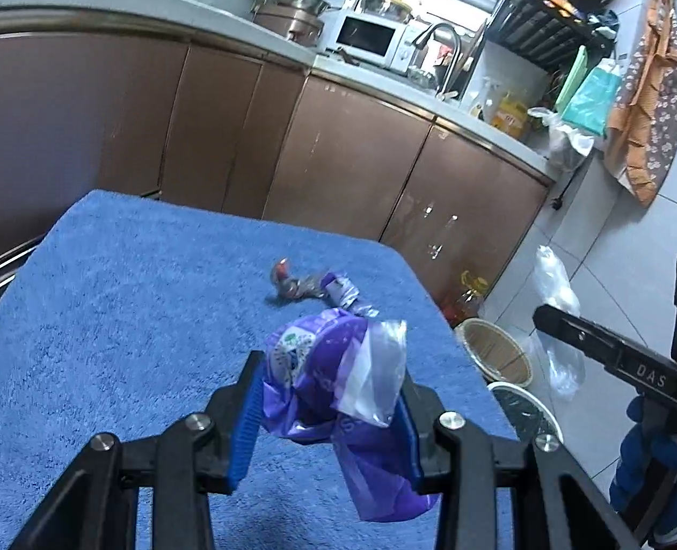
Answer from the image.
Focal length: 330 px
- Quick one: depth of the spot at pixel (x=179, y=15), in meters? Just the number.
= 0.369
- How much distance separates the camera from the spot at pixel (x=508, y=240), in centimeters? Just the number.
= 103.0
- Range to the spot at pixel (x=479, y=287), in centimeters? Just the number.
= 102.6
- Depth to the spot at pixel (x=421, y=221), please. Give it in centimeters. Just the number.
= 109.2
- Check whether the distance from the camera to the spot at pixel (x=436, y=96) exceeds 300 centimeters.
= nope
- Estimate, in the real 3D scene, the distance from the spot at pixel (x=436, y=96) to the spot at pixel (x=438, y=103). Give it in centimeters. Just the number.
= 39.2
